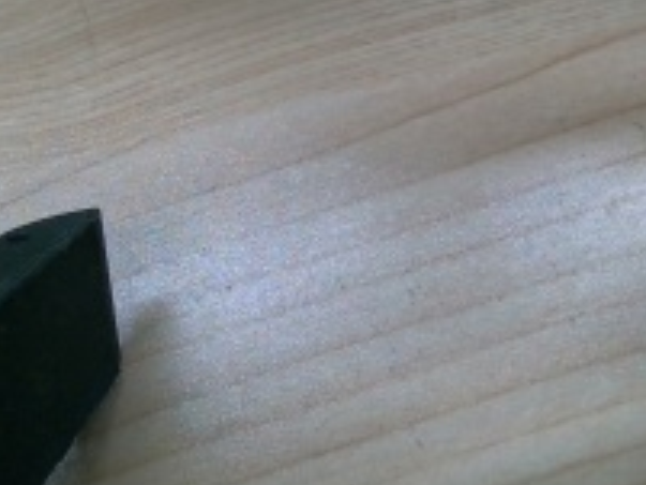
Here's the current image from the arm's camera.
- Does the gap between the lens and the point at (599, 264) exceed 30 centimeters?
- No.
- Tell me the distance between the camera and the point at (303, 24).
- 12.4 centimeters.
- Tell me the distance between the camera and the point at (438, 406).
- 9.6 centimeters.
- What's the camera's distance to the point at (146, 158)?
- 11.4 centimeters.
